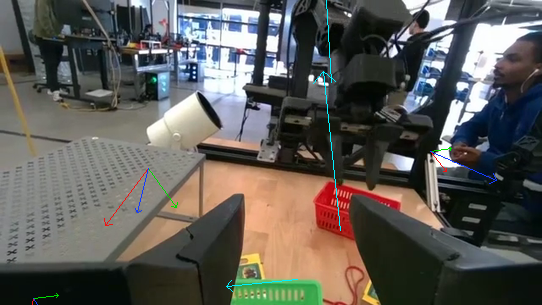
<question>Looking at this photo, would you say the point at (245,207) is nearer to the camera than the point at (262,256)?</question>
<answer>Nope.</answer>
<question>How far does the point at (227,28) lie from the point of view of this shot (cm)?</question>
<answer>428.0</answer>
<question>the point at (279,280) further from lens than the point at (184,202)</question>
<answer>Nope.</answer>
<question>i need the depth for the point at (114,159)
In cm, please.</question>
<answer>40.6</answer>
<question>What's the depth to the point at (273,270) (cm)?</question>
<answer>42.0</answer>
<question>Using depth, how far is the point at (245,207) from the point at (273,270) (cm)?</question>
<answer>18.0</answer>
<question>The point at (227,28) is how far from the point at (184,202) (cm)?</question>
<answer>429.1</answer>
